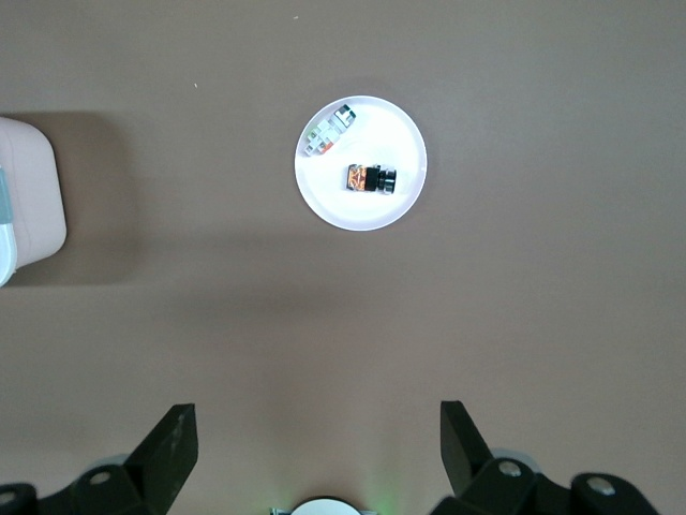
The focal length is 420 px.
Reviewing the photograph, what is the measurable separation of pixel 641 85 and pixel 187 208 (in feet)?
2.163

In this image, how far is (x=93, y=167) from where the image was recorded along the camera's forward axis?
609mm

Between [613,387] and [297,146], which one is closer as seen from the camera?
[297,146]

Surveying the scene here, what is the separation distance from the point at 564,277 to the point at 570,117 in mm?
228

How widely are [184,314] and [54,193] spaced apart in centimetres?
25.4

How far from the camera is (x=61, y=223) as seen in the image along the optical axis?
0.606 metres

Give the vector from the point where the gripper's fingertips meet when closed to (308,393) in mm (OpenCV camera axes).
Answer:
(-50, 156, 504)

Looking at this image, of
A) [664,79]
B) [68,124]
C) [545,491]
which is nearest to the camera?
[545,491]

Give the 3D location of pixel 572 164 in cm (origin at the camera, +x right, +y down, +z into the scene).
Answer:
(32.1, -13.3, 58.1)

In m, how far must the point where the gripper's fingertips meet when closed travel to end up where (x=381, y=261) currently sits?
0.464

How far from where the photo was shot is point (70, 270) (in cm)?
64.4

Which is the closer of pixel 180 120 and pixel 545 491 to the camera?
pixel 545 491

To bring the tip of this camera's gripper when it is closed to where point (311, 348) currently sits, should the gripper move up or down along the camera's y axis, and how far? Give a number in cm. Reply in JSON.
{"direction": "down", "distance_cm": 8.0}

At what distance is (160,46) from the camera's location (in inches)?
22.52

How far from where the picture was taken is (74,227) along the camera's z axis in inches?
24.76

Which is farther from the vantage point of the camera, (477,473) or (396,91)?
(396,91)

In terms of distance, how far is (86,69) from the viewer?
58.2cm

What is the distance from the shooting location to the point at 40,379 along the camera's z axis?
26.93 inches

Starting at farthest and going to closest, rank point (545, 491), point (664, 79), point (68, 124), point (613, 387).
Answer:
point (613, 387)
point (68, 124)
point (664, 79)
point (545, 491)

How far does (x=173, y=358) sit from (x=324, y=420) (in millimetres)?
264

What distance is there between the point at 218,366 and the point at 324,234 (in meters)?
0.276

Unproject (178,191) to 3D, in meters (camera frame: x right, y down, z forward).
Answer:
(-0.247, -0.100, 0.612)

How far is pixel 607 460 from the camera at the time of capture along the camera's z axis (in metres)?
0.671

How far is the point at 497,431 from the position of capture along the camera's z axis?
66.8 cm

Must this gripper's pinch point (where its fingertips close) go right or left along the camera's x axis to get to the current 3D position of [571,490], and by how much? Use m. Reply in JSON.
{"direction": "right", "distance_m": 0.065}

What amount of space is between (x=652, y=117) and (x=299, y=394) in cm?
65.3

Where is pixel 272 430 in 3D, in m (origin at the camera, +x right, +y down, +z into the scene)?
(-0.121, 0.284, 0.685)
